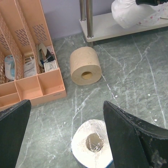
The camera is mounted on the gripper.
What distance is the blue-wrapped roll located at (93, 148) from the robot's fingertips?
19.9 cm.
